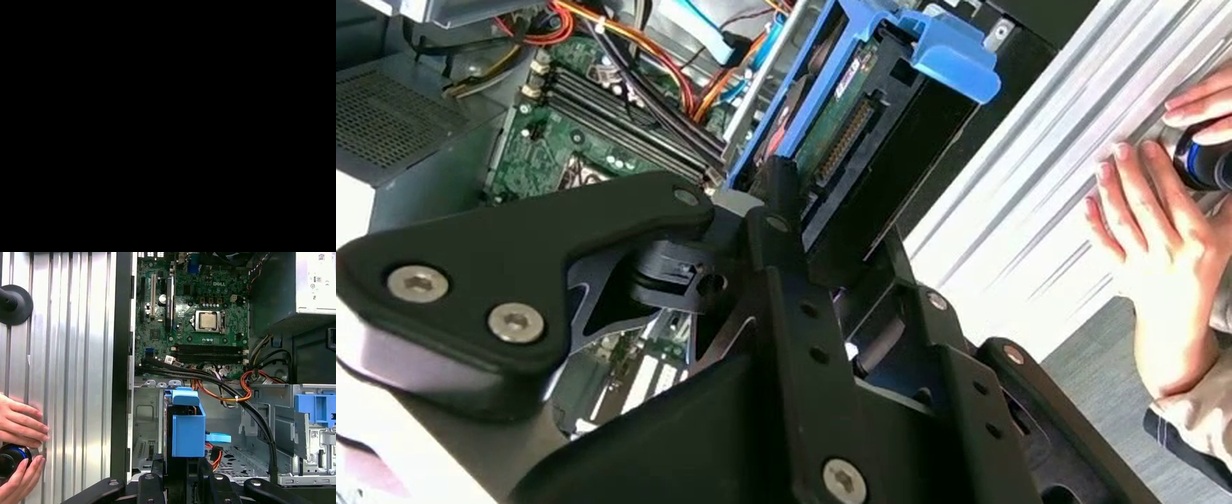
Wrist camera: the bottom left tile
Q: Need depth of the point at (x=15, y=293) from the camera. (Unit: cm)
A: about 41.8 cm
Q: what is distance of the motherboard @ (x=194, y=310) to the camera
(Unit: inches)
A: about 17.0 in
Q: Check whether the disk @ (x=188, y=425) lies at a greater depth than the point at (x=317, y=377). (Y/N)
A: N
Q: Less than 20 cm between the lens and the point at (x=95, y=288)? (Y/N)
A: N
